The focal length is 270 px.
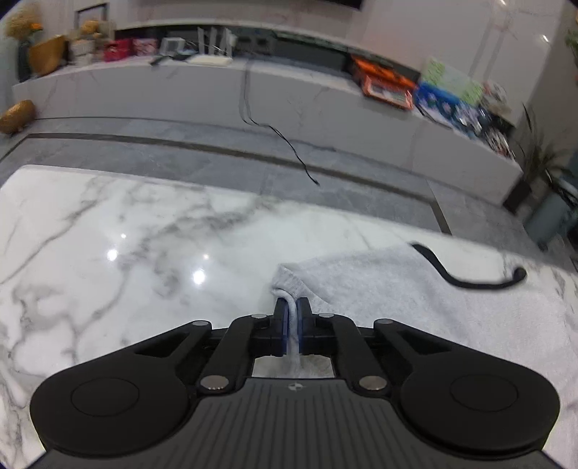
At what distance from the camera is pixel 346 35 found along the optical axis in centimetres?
93.6

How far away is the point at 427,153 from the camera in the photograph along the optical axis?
43.24 inches

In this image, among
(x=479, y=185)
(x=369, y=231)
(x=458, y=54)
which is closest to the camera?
(x=369, y=231)

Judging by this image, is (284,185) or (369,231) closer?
(369,231)

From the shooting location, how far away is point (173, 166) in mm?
865

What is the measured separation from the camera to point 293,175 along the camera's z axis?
3.205ft

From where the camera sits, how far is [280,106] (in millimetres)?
1004

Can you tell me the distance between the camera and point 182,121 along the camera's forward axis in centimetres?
105.8

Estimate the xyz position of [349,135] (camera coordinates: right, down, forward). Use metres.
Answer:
(0.231, -0.442, 1.074)

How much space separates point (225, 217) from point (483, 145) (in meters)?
1.360

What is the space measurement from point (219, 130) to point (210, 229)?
103.6 cm

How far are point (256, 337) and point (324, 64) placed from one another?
129.3cm

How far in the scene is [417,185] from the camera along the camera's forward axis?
3.883 feet

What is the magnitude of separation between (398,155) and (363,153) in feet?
0.542

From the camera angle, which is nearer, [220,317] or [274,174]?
[220,317]

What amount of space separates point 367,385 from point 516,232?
1688mm

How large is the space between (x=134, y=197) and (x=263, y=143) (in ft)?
3.117

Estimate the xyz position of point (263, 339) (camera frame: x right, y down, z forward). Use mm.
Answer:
(-11, 36, 92)

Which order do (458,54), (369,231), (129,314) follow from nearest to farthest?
(129,314) → (369,231) → (458,54)

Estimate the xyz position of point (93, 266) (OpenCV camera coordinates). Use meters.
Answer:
(-0.142, 0.019, 0.151)

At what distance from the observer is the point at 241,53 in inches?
39.68

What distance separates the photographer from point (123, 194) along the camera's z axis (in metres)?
0.203
